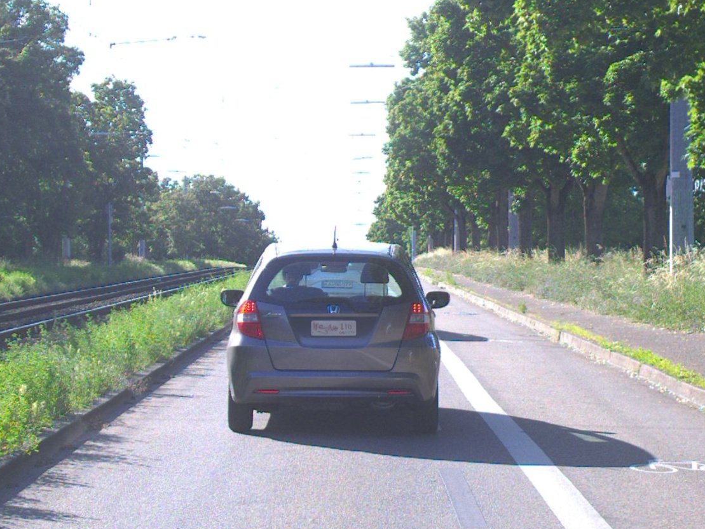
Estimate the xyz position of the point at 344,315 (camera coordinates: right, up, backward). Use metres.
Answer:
(-0.06, -0.37, -16.09)

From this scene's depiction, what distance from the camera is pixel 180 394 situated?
69.6ft

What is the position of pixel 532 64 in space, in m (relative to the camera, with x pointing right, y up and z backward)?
(4.90, 5.40, -59.28)

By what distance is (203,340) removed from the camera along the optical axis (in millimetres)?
28703

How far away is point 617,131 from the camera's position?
162ft

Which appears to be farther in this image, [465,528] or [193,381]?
[193,381]

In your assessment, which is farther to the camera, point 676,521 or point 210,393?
point 210,393

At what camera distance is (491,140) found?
70.7m

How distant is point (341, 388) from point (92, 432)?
1980mm

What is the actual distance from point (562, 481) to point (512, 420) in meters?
4.86

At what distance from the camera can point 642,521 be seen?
12.0 meters

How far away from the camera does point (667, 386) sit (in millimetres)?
23649

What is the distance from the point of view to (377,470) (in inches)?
570

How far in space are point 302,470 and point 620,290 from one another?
1170 inches

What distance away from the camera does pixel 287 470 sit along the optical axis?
14451 millimetres

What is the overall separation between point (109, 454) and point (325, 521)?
12.9ft

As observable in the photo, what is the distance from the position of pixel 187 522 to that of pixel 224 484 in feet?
5.73

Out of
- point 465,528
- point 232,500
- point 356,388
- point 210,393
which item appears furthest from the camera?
point 210,393

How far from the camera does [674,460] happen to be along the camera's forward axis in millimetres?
15475

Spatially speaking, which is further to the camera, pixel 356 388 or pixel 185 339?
pixel 185 339

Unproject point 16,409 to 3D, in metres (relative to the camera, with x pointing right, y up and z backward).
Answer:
(-2.15, -0.92, -13.96)

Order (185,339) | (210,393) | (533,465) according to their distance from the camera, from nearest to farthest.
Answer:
(533,465) < (210,393) < (185,339)

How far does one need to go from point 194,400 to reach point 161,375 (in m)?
2.21
